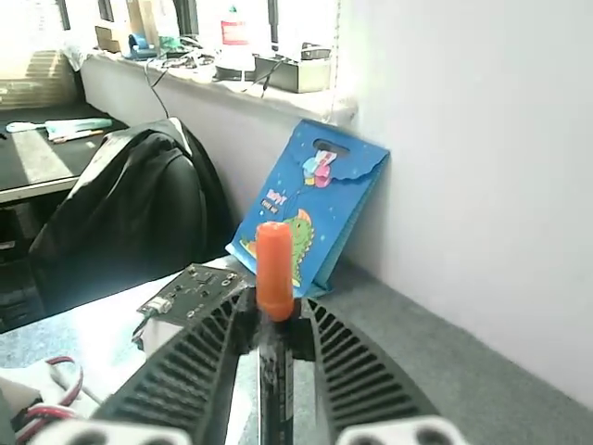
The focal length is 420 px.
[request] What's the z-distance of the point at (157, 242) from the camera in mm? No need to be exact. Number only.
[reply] 919
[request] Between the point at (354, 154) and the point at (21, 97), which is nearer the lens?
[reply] point at (354, 154)
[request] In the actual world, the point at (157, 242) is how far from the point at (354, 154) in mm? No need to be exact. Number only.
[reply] 505
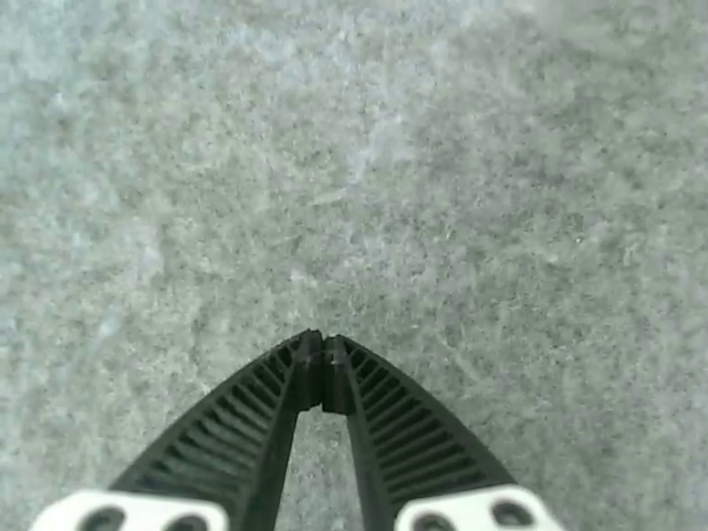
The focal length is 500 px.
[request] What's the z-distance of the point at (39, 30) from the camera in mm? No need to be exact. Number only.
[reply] 144
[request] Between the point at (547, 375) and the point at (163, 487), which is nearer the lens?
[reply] point at (163, 487)
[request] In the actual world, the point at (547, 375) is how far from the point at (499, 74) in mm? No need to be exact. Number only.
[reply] 86
